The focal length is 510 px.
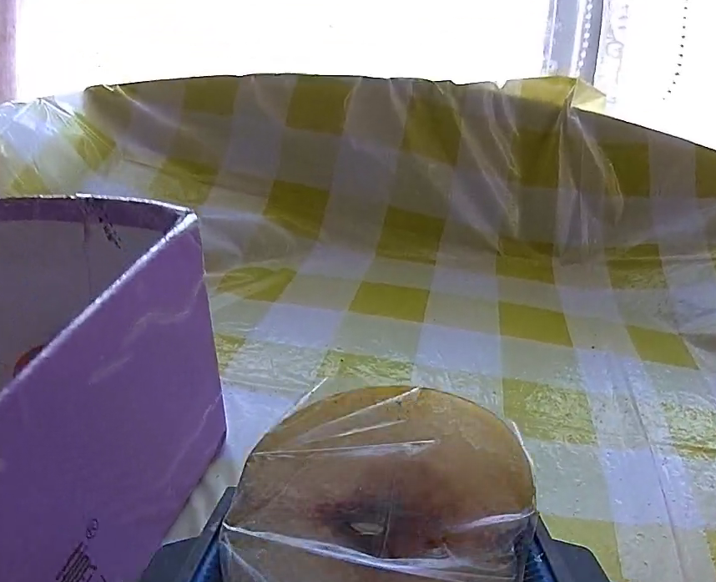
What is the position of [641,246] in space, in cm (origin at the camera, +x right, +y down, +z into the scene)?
(28.2, -5.3, 46.2)

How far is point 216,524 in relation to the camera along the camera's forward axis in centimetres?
9.3

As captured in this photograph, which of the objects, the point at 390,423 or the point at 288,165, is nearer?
the point at 390,423

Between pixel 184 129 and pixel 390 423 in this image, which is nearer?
pixel 390 423

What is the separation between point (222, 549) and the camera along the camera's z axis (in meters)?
0.09

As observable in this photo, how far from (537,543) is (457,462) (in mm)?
23

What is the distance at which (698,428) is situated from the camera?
10.77 inches

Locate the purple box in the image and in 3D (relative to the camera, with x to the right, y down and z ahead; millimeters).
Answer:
(43, 485), at (-86, 49, 113)

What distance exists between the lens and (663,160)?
0.46 m

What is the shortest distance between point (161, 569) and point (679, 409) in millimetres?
333

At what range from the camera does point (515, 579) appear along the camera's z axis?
0.09m

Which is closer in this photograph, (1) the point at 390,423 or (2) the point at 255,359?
(1) the point at 390,423

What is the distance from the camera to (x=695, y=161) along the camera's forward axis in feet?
1.47

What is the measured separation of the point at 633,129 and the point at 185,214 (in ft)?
1.48

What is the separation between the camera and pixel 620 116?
47.5cm

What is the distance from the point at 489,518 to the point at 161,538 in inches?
6.20

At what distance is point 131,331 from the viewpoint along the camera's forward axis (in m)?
0.15

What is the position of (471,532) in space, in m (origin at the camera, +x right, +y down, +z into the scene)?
(0.022, 0.047, 0.091)
